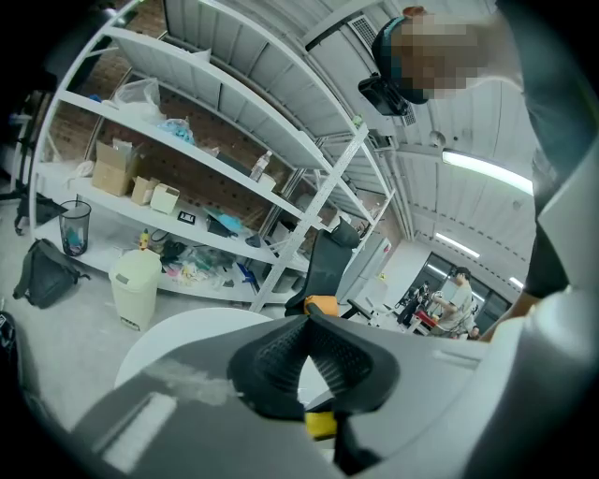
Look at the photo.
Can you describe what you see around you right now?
I'm looking out over a grey surface in a workshop-like room, with my gripper fingers in front of me. On the left is a tall white shelving unit holding boxes, plastic bags and assorted clutter, with a bin and a dark bag on the floor nearby. A person wearing headgear leans in at the upper right, and someone else is further back in the room.
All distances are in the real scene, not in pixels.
Can you measure pixel (180,258) to pixel (207,223)? No need to be exact.
0.4 m
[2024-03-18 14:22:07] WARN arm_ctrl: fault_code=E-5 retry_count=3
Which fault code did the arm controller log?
The arm controller logged fault code E-5.
Estimate the distance between the camera and pixel (180,258). No need to be exact.
0.9 m
What's the camera's distance to the point at pixel (323,266)? No need to be exact.
0.9 m
Please determine how far apart pixel (349,301) and the point at pixel (323,266) are. No need to be exact.
0.4 m
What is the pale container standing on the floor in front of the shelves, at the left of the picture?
It looks like a pale plastic trash bin with a lid.
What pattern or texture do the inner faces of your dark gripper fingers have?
A grid of small raised bumps or dimples.
